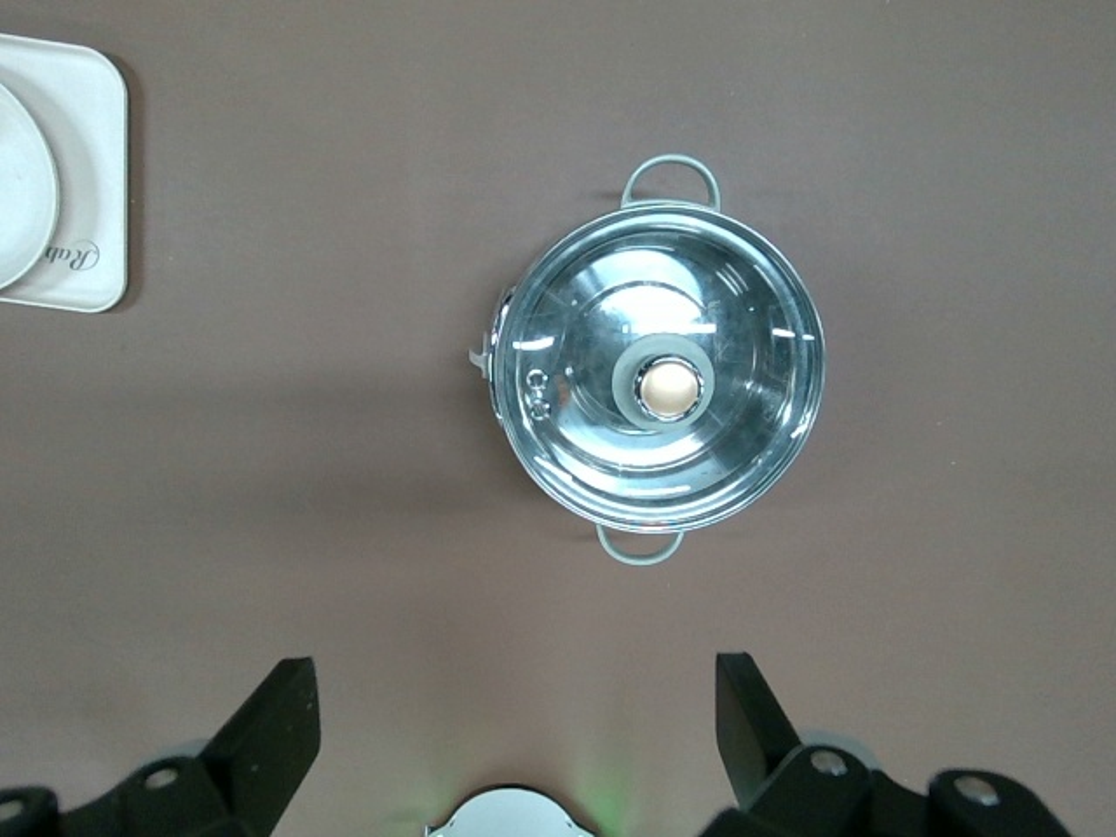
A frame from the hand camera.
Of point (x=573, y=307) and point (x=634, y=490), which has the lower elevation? point (x=573, y=307)
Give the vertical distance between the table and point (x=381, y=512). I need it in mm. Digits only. 0
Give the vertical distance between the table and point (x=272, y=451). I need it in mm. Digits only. 0
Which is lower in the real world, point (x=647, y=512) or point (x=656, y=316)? point (x=656, y=316)
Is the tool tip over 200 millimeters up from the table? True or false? true
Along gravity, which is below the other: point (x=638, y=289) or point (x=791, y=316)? point (x=638, y=289)
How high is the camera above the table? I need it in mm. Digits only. 616
